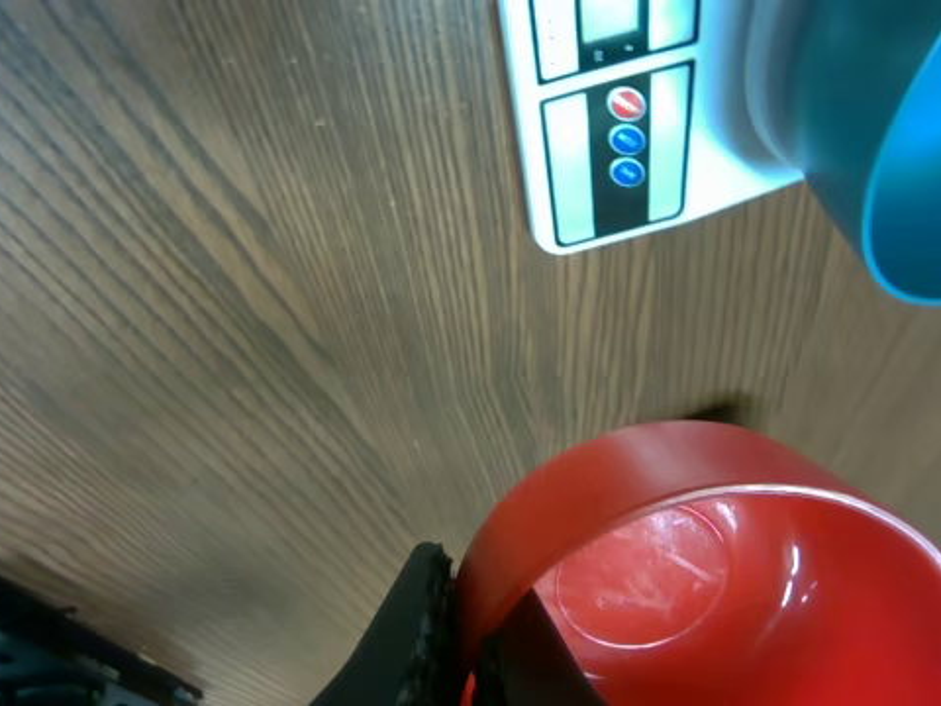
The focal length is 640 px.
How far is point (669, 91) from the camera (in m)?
0.225
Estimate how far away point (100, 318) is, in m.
0.241
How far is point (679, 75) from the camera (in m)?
0.221
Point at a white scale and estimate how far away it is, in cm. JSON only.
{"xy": [643, 155], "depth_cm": 24.4}
